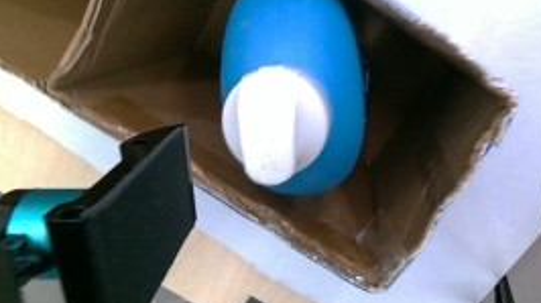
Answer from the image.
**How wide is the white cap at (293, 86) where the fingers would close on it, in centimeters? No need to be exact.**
3 cm

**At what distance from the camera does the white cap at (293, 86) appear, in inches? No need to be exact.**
5 in

